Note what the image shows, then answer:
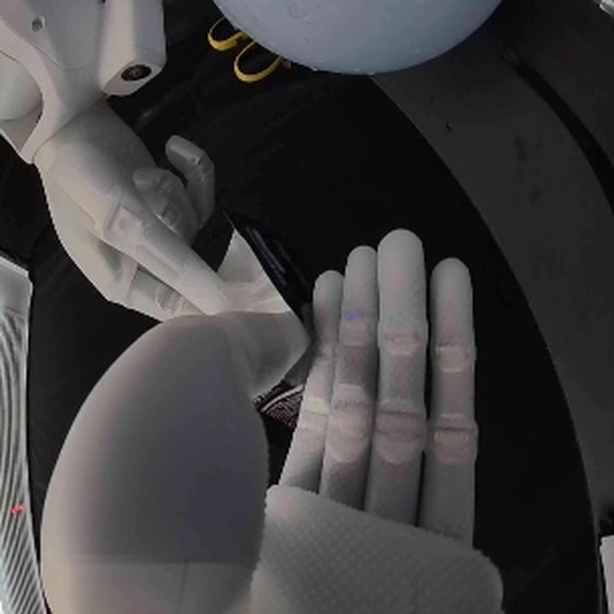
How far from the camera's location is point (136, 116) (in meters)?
0.900

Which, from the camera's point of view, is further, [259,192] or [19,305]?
[19,305]

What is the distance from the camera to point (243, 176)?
74.1 cm

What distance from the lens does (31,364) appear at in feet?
2.898

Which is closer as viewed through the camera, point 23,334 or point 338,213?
point 338,213

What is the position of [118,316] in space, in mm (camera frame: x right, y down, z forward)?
(-613, 5, 759)

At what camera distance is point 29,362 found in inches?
35.27

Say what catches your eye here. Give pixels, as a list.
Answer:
- packet (255, 285)

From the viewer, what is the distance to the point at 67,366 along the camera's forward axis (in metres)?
0.792

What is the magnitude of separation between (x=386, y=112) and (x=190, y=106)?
0.692 metres

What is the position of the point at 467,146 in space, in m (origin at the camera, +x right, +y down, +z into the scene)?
(0.156, -0.127, 0.231)

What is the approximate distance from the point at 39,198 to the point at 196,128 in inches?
34.01

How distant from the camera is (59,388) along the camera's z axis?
0.780 m

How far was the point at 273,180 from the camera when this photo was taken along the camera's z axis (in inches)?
27.98

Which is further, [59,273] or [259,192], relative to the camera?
[59,273]

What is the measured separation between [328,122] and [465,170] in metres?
0.568

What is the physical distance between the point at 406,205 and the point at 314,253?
234mm

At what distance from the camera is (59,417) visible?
746 millimetres
